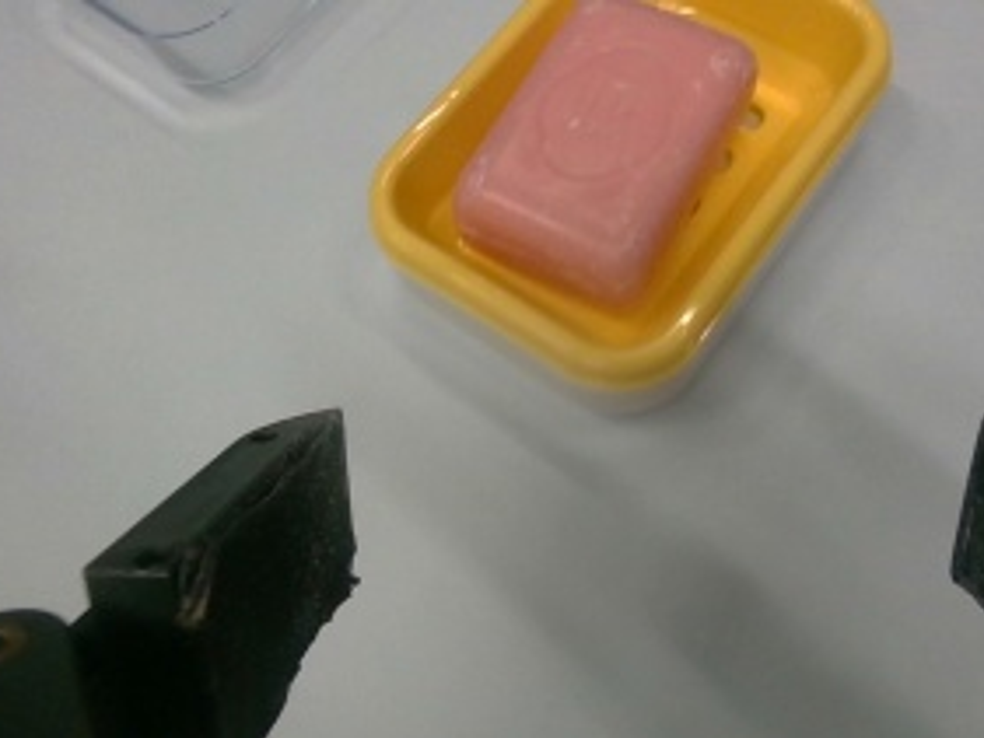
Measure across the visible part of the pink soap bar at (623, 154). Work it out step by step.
True span ≈ 5.2 cm
Opposite edges: (521, 91), (694, 197)
Span in the image = √((694 - 521)² + (197 - 91)²) = 203 px
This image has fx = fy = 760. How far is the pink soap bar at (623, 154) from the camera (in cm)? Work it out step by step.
Distance from the camera = focal length · true span / span in the image = 760 · 5.2 / 203 = 19.5 cm
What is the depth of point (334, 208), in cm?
23.3
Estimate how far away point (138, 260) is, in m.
0.231
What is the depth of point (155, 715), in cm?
6.6
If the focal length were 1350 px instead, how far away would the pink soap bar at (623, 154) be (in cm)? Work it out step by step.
Distance from the camera = focal length · true span / span in the image = 1350 · 5.2 / 203 = 34.6 cm
